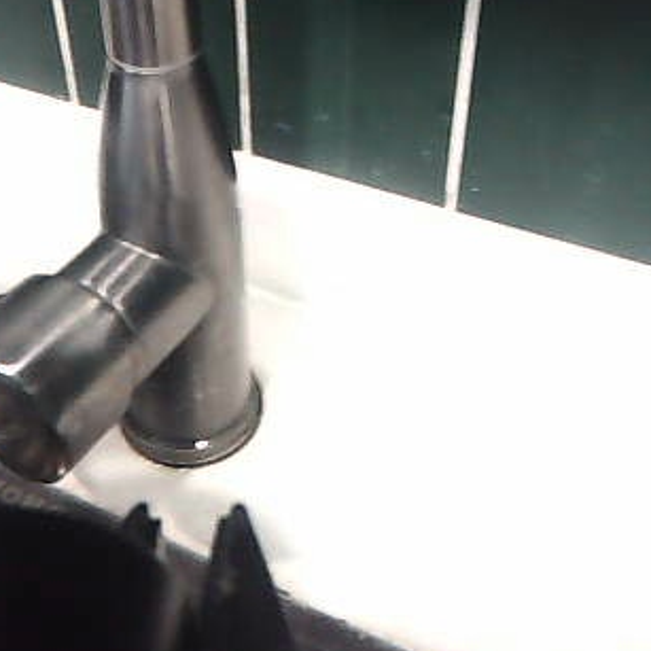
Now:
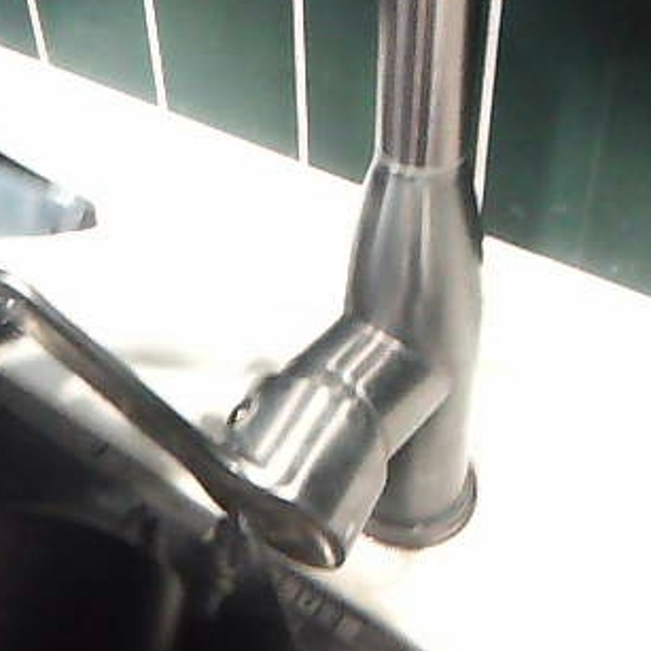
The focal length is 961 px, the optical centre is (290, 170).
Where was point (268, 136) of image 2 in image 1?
[36, 79]
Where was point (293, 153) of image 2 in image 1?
[64, 94]
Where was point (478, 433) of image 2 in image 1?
[265, 351]
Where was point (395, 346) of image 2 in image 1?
[153, 259]
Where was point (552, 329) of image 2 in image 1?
[325, 240]
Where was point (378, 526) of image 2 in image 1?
[157, 444]
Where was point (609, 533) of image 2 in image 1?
[389, 427]
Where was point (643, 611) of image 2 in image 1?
[421, 493]
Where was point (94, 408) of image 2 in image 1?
out of view
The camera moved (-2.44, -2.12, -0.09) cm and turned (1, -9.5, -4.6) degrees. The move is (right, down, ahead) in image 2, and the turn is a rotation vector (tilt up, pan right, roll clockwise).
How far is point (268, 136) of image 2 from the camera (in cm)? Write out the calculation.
In image 1: (36, 79)
Lens distortion: small
Without the rotation = (36, 79) rotated by (-1, 9.5, 4.6) degrees = (208, 85)
Disparity in x = 208 - 268 = -60 px
Pixels from centre = 208 - 290 = -82 px
Depth = (focal length * move right - pixels from centre * move ahead) / disparity = (961 * (-2.44) - (-82) * (-0.09)) / (-60) = (-2344.84 - 7.38) / (-60) = -2352.22 / (-60) = 39.2 cm
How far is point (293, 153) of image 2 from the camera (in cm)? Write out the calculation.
In image 1: (64, 94)
Lens distortion: small
Without the rotation = (64, 94) rotated by (-1, 9.5, 4.6) degrees = (233, 101)
Disparity in x = 233 - 293 = -60 px
Pixels from centre = 233 - 290 = -57 px
Depth = (focal length * move right - pixels from centre * move ahead) / disparity = (961 * (-2.44) - (-57) * (-0.09)) / (-60) = (-2344.84 - 5.13) / (-60) = -2349.97 / (-60) = 39.2 cm
